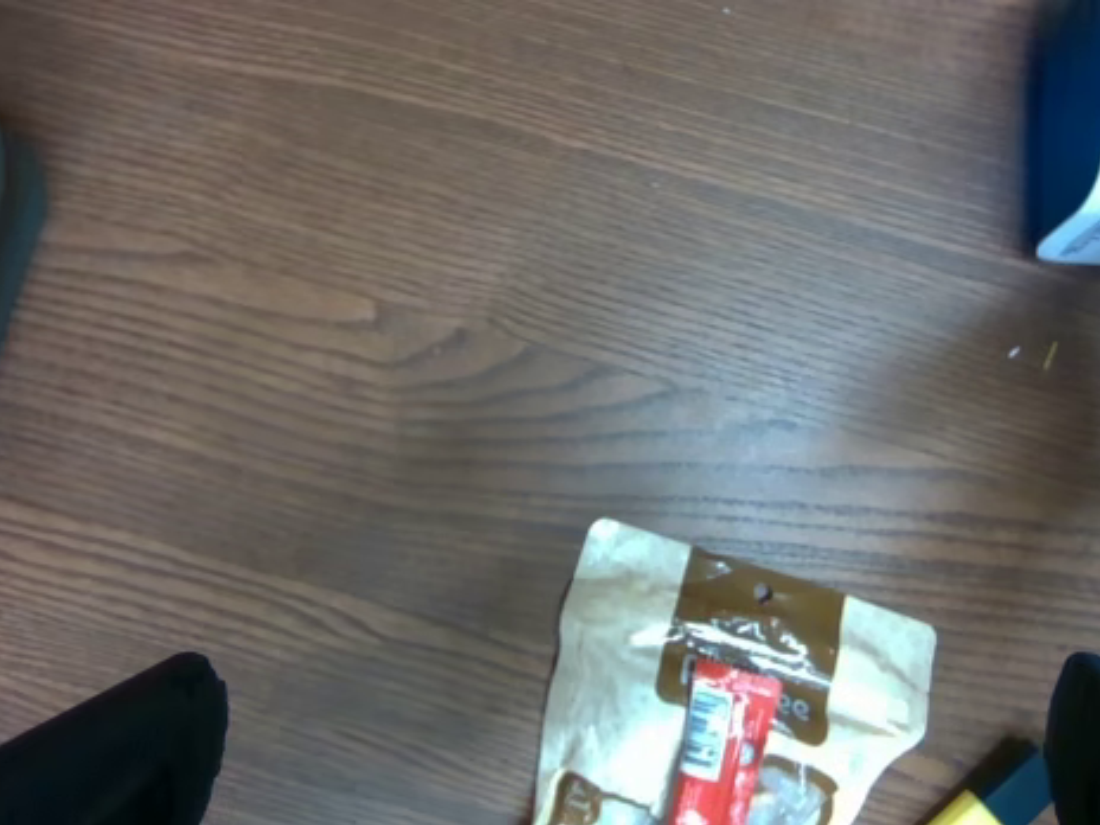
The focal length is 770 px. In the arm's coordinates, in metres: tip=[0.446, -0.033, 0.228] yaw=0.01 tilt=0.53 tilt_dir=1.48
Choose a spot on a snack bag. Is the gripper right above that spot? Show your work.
Snack bag: pixel (672, 605)
Where the gripper would land: (591, 546)
Error right in the picture ≈ 0.033 m
Error up in the picture ≈ -0.022 m
Picture right, in the arm's axes = (cos(yaw), sin(yaw)) = (cos(0.01), sin(0.01)) = (1.000, 0.010)
Picture up, in the arm's axes = (-sin(yaw), cos(yaw)) = (-0.010, 1.000)
Move = error right × picture right + error up × picture up = 0.033 × (1.000, 0.010) + (-0.022) × (-0.010, 1.000) = (0.033, -0.022) m
Target = tip + move = (0.446, -0.033) + (0.033, -0.022) = (0.479, -0.055) m
Distance to move = √(0.033² + (-0.022)²) = 0.040 m
Lined up (within 0.02 m)? 0.040 ≥ 0.02, so no
